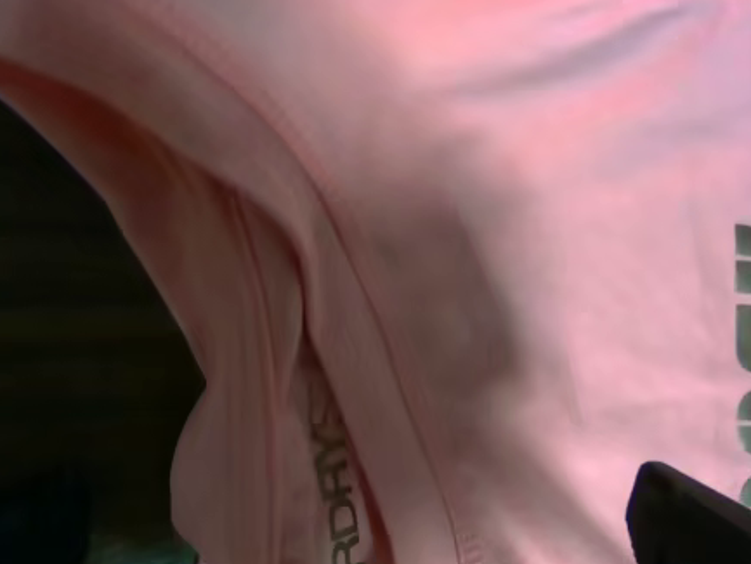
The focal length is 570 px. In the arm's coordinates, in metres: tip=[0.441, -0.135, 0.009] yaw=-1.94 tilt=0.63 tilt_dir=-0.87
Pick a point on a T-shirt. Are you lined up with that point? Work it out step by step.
T-shirt: at (505, 202)
Going straight down, the gripper lands at: (317, 471)
Error right in the picture ≈ 0.044 m
Error up in the picture ≈ 0.058 m
Picture right, in the arm's axes = (cos(yaw), sin(yaw)) = (cos(-1.94), sin(-1.94)) = (-0.361, -0.933)
Picture up, in the arm's axes = (-sin(yaw), cos(yaw)) = (0.933, -0.361)
Move = error right * picture right + error up * picture up = 0.044 * (-0.361, -0.933) + 0.058 * (0.933, -0.361) = (0.038, -0.062) m
Goal = tip + move = (0.441, -0.135) + (0.038, -0.062) = (0.479, -0.197) m
Distance to move = sqrt(0.038^2 + (-0.062)^2) = 0.073 m
Lined up (within 0.02 m)? 0.073 >= 0.02, so no
